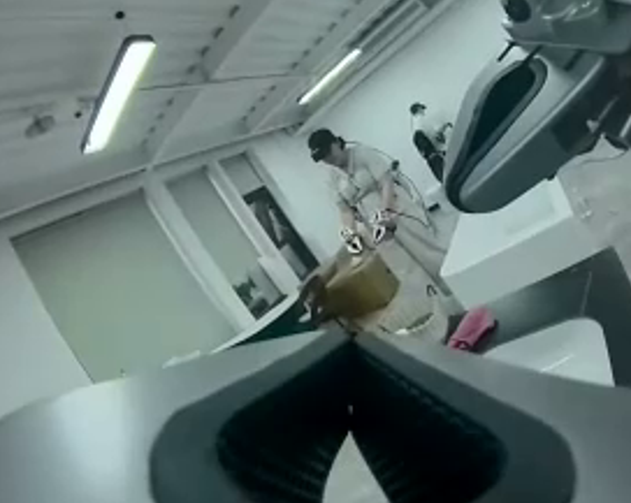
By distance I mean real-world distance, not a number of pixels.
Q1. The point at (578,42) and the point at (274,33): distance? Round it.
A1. 11 ft

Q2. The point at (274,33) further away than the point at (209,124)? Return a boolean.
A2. False

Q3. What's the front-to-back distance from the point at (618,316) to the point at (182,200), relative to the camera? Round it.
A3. 11 ft

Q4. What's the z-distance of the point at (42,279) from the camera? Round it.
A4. 9 ft

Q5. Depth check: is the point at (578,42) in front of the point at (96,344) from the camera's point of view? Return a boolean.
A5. True

